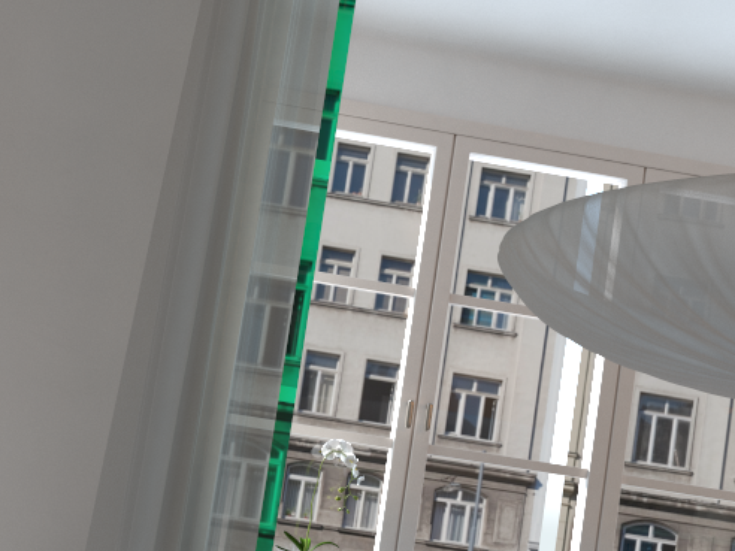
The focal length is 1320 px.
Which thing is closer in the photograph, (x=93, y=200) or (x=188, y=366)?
(x=188, y=366)

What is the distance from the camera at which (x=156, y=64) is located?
11.9ft

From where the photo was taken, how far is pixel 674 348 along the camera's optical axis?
7.19 feet

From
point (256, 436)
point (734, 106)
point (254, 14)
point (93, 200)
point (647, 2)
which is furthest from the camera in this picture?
point (734, 106)

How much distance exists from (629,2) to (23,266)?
2024mm

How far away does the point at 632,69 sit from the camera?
4750mm

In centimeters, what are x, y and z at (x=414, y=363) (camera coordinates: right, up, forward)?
(16, -30, 455)

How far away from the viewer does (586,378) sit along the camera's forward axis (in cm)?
5550

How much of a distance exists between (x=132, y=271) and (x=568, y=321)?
1554 millimetres

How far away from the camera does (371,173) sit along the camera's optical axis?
6210cm

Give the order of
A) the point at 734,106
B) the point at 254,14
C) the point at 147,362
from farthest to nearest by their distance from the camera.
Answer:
the point at 734,106
the point at 254,14
the point at 147,362

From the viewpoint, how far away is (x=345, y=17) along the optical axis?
2.32 feet

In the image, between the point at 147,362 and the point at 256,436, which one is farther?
the point at 147,362

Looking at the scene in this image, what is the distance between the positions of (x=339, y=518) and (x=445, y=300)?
182ft

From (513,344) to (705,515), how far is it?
11.5 meters

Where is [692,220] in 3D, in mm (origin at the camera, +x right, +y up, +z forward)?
(443, 74, 1845)

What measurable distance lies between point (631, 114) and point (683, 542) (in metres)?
50.3

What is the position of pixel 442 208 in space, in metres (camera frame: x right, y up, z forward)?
(0.26, 0.23, 4.66)

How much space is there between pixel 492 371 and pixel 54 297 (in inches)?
2203

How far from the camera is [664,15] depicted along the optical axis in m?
4.25

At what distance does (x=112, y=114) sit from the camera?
3.59 metres

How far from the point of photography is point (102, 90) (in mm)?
3594

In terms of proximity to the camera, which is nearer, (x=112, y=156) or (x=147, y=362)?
(x=147, y=362)
